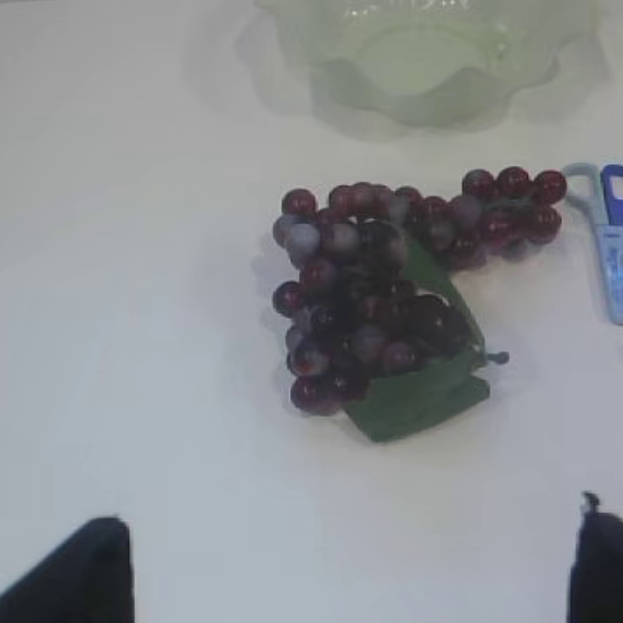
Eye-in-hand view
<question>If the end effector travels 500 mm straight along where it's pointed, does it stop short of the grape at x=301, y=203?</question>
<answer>No</answer>
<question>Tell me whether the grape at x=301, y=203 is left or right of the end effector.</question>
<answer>Left</answer>
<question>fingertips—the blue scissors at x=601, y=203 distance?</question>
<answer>431 mm</answer>
